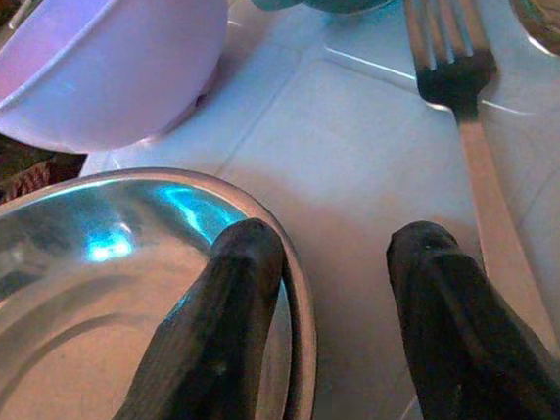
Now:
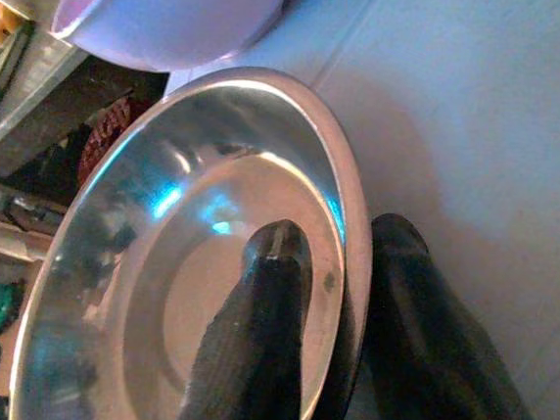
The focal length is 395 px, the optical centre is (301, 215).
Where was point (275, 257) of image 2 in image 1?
on the gripper
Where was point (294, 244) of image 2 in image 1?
on the gripper
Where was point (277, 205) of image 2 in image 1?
hidden
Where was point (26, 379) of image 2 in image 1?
out of view
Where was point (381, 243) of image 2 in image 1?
on the gripper
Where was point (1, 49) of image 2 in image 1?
out of view
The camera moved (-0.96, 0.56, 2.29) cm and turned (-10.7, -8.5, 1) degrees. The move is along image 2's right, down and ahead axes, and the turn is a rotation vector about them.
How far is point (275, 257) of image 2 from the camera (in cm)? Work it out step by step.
Same point in image 1: it moves with the camera, so can't triangulate
Estimated depth ≈ 8.0 cm
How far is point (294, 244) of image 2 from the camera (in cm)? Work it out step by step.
Same point in image 1: it moves with the camera, so can't triangulate
Estimated depth ≈ 8.8 cm
